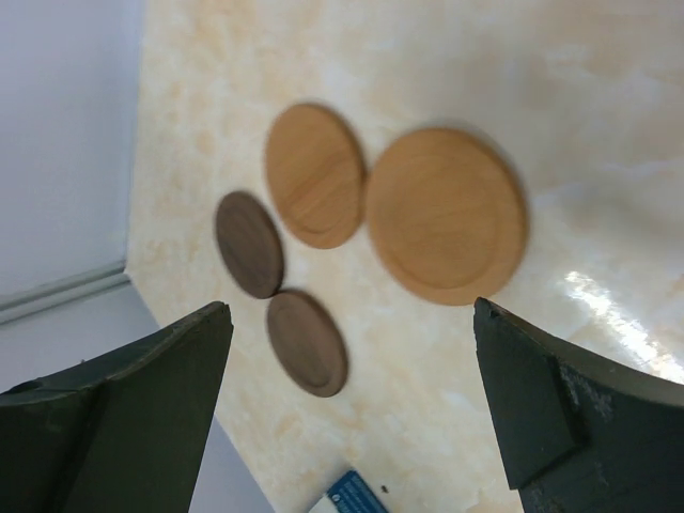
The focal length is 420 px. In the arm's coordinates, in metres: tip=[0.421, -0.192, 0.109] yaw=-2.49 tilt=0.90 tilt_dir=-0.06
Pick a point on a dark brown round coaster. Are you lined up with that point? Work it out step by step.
Dark brown round coaster: pixel (248, 239)
Where the gripper would land if lowered vertically: (466, 256)
Gap right in the image ≈ -0.189 m
Gap up in the image ≈ -0.029 m, after correcting for the viewing angle (in raw pixels, the point is above the landing spot)
Image right, in the arm's axes = (cos(yaw), sin(yaw)) = (cos(-2.49), sin(-2.49)) = (-0.795, -0.606)
Image up, in the arm's axes = (-sin(yaw), cos(yaw)) = (0.606, -0.795)
Move = gap right * image right + gap up * image up = -0.189 * (-0.795, -0.606) + (-0.029) * (0.606, -0.795) = (0.133, 0.138) m
Target = tip + move = (0.421, -0.192) + (0.133, 0.138) = (0.554, -0.054) m
Distance to move = sqrt(0.133^2 + 0.138^2) = 0.192 m
Lined up (within 0.02 m)? 0.192 >= 0.02, so no
